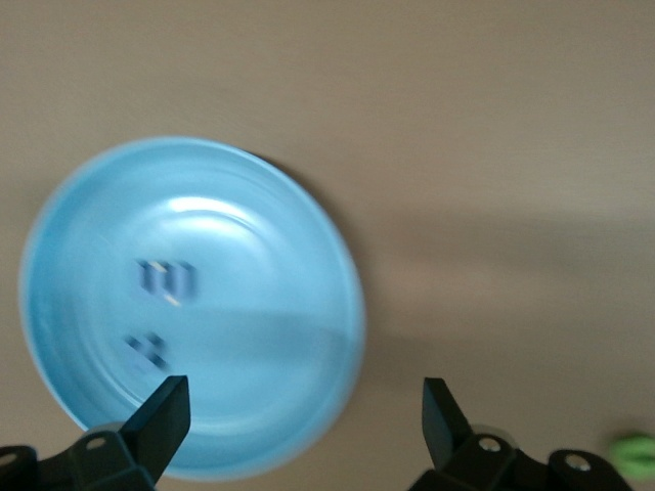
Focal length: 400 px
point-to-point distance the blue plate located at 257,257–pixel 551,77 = 195 millimeters
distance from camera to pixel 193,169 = 228 millimeters
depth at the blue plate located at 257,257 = 238 millimeters
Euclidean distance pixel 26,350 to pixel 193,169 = 177 millimeters
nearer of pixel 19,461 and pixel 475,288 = pixel 19,461
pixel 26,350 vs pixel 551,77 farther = pixel 26,350
